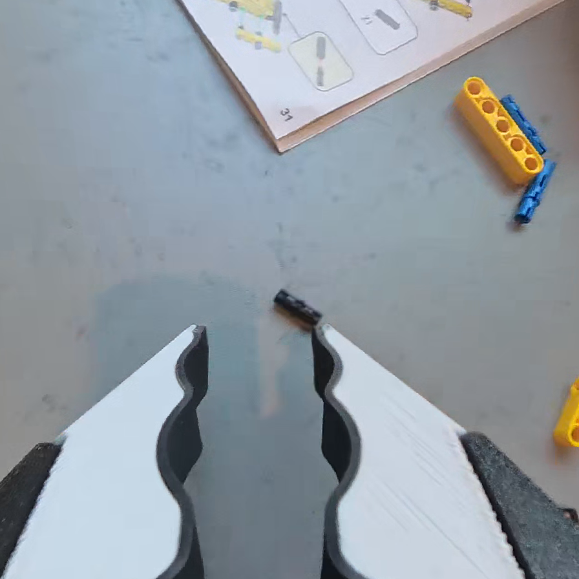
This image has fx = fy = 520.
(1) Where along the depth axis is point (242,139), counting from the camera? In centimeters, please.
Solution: Point (242,139) sits about 18.7 centimetres away.
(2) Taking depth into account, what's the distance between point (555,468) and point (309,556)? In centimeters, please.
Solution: They're about 8.5 centimetres apart.
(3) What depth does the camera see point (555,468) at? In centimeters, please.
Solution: Roughly 16.4 centimetres from the viewpoint.
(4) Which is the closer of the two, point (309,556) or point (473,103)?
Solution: Point (309,556).
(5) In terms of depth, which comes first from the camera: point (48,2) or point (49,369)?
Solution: I'd say point (49,369).
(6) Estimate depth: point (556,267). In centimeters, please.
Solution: It's 18.7 centimetres away.
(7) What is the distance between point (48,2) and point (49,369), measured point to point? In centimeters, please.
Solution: Looks like 12.6 centimetres.
